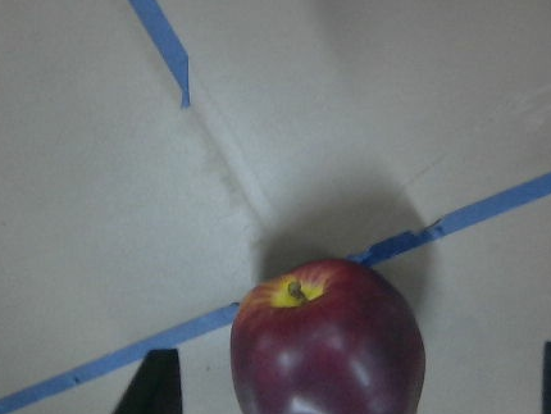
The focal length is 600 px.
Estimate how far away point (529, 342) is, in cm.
26.9
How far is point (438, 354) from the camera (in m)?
0.274
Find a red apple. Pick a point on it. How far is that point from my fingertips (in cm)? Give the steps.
Where the fingertips would meet: at (358, 360), depth ≈ 16.0 cm
Red apple: at (327, 341), depth ≈ 20.6 cm
Ahead = object depth − fingertip depth = 20.6 − 16.0 = 4.6 cm
Right of the fingertips ≈ -0.7 cm
Down from the fingertips ≈ 1.0 cm
Total distance = √(ahead² + right² + down²) = √(4.6² + (-0.7)² + 1.0²) = 4.8 cm
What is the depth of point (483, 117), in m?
0.230
